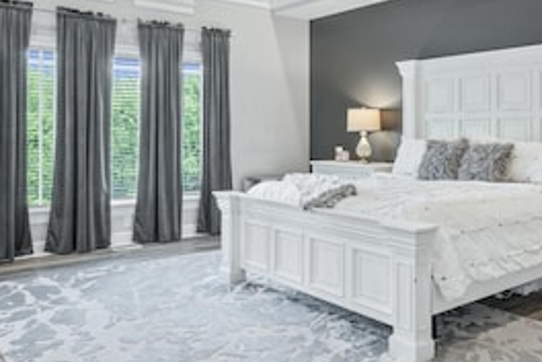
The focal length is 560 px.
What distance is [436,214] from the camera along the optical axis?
3.12 m

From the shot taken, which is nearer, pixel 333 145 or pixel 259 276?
pixel 259 276

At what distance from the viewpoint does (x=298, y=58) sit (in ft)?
23.2

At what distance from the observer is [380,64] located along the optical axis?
6.19m

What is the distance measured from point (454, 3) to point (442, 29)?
0.29 metres

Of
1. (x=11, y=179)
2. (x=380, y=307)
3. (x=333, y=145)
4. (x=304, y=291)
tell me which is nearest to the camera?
(x=380, y=307)

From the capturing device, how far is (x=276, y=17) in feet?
22.3

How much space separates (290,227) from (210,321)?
768 millimetres

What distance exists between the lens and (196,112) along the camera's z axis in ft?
20.7

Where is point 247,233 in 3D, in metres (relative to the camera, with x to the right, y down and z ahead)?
(-0.16, 0.36, 4.21)

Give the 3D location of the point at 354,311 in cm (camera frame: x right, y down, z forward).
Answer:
(50, 75, 334)

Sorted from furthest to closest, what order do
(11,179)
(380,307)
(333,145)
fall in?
(333,145) → (11,179) → (380,307)

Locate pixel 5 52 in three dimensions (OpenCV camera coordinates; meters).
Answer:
(-2.34, -1.17, 5.04)

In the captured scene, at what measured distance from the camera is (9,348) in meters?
3.26

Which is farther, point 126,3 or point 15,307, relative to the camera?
point 126,3

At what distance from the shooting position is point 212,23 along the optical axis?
626 cm

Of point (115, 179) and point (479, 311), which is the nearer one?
point (479, 311)

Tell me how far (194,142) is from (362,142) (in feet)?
6.21

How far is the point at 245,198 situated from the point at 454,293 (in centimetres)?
174

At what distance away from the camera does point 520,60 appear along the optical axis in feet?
15.2

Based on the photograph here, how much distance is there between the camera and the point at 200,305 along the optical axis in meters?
3.87

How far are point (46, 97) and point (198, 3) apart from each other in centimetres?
191

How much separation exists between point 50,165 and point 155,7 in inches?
75.6
